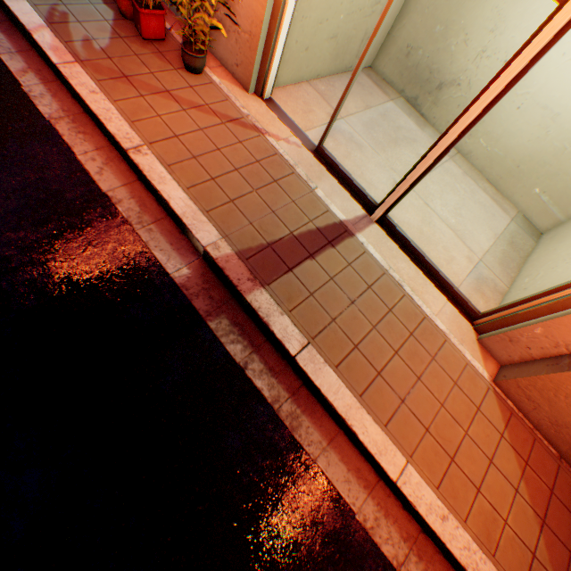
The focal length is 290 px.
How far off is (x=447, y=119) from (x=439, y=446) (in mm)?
5308

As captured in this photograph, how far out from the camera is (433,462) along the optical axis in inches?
105

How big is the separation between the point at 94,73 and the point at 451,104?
5.41 metres

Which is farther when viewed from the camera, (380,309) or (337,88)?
(337,88)

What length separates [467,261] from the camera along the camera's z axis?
404cm

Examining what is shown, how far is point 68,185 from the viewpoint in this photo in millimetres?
2883

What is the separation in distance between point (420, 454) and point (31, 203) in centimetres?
434

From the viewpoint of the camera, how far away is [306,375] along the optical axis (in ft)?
8.68

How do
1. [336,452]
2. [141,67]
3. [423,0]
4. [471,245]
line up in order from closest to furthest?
[336,452]
[141,67]
[471,245]
[423,0]

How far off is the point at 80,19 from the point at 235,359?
4.67 metres

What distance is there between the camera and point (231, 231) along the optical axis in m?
3.01

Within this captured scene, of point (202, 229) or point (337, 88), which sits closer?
point (202, 229)

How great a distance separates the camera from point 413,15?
4.72 meters

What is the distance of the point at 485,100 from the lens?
93.0 inches

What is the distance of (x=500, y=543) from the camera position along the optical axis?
2.55 m

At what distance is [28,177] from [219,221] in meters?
1.88

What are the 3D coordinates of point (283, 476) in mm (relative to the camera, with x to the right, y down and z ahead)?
(-19, 1621, 2418)

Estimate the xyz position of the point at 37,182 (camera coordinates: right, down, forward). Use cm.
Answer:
(-243, -101, 279)

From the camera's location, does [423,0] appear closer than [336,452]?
No

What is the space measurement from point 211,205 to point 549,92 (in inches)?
199

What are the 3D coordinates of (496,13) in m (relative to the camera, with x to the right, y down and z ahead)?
(3.01, -3.87, 4.07)

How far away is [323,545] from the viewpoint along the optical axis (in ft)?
7.57

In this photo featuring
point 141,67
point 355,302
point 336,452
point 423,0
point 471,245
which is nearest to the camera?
point 336,452
